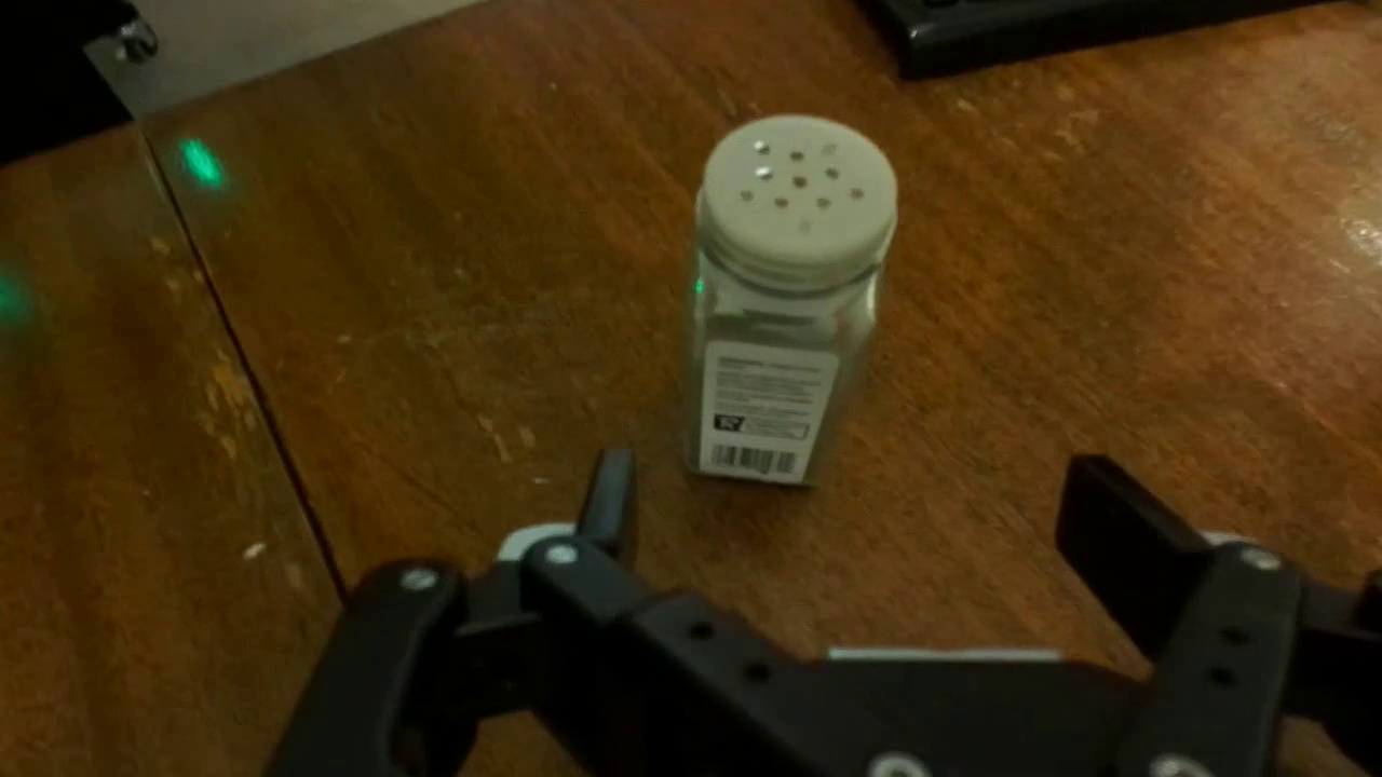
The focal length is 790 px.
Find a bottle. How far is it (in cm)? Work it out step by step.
Position in the image: (799, 187)
Edges: (690, 287), (875, 309)
Apparent size = sqrt((875 - 690)**2 + (309 - 287)**2) = 186 px
True size ~ 4.0 cm
Distance from the camera = focal length * true size / apparent size = 790 * 4.0 / 186 = 17.0 cm
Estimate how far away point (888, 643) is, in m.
0.215
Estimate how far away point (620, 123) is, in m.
0.319
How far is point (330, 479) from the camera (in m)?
0.237
